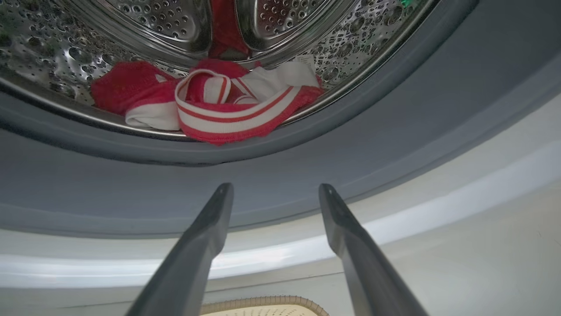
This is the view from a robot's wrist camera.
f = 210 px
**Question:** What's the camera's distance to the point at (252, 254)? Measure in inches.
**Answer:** 7

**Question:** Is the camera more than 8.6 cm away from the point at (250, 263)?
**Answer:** yes

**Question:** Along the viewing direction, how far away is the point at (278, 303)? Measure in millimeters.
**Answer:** 255

